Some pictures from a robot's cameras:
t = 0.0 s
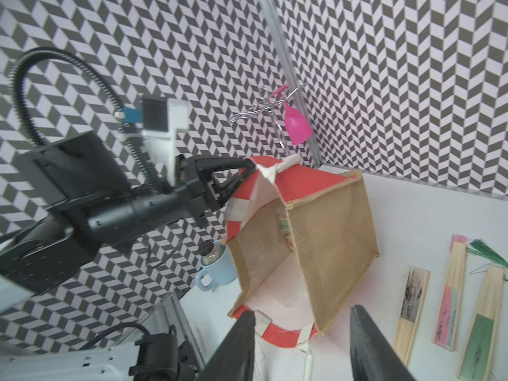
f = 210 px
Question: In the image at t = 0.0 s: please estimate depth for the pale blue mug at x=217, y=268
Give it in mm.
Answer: 599

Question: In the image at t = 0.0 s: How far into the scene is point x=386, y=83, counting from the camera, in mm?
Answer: 492

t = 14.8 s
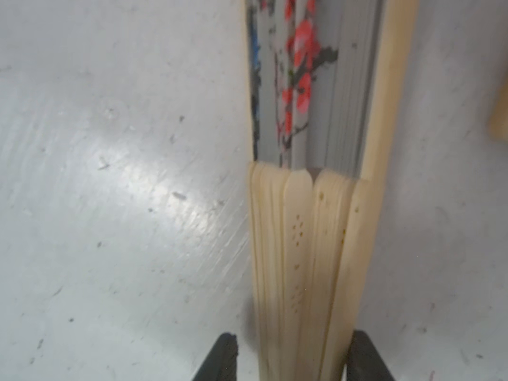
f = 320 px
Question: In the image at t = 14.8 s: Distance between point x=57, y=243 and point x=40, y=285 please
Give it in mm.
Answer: 15

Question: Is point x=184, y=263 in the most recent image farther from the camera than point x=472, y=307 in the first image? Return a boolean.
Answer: False

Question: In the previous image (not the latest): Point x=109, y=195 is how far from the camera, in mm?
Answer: 259

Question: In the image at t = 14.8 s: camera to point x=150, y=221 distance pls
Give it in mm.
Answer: 96

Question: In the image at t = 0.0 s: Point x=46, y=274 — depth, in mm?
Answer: 245

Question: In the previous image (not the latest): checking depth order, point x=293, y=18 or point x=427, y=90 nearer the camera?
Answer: point x=427, y=90

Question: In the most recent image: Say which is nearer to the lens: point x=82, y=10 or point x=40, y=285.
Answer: point x=82, y=10

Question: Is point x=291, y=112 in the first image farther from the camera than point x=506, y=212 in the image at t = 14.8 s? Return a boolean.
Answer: True

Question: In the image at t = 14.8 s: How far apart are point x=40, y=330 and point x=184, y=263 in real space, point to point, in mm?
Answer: 53

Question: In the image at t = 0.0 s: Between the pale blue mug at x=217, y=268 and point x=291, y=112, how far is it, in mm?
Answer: 541

